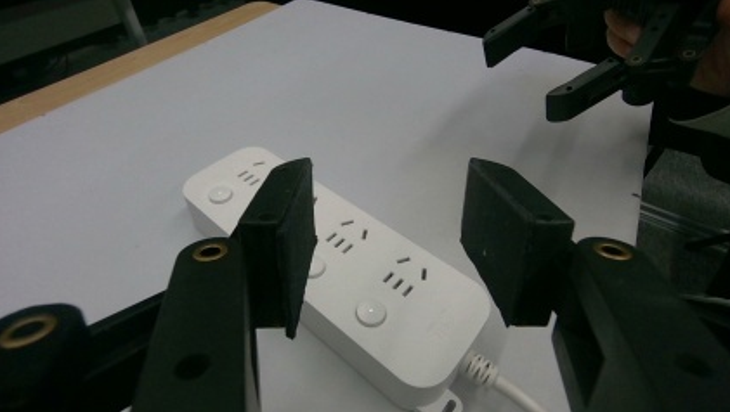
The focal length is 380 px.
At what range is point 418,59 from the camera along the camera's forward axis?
17.95 inches

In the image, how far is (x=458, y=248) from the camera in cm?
25.7

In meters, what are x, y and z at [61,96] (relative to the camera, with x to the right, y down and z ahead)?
(-0.335, -0.121, 0.411)

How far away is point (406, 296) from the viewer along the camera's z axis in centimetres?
19.5

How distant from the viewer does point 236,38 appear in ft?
1.61

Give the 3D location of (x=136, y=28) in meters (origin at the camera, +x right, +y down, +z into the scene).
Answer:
(-0.953, -0.740, 1.552)

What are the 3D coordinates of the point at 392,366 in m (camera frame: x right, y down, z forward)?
(0.013, 0.073, 0.170)

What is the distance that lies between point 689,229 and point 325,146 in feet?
4.83

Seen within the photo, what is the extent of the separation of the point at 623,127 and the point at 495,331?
27.1 cm

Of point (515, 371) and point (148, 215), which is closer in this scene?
point (515, 371)

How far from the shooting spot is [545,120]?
36.7cm

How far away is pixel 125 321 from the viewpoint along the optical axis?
6.9 centimetres

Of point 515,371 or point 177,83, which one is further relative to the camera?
point 177,83

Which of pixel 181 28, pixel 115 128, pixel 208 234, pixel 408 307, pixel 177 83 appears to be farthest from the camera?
pixel 181 28

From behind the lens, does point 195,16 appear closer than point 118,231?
No

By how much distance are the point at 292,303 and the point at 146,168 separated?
0.28m

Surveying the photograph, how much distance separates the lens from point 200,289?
0.07 meters

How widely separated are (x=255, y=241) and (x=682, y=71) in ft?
0.79

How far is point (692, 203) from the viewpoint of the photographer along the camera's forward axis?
4.431 feet

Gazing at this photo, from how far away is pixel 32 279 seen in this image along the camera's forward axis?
235 mm

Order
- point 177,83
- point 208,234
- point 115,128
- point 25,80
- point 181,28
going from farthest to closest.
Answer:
1. point 181,28
2. point 25,80
3. point 177,83
4. point 115,128
5. point 208,234

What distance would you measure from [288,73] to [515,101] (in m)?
0.25

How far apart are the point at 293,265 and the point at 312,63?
1.332 ft
